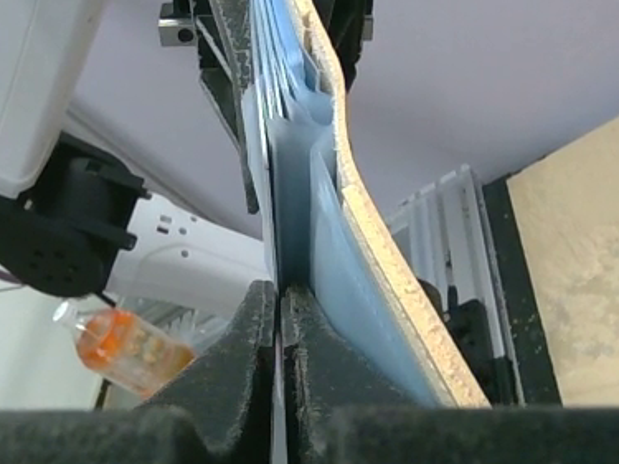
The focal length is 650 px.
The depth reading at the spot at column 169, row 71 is 68.8 centimeters.
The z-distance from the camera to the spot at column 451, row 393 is 9.2 centimeters.
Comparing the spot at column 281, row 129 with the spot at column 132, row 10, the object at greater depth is the spot at column 132, row 10.
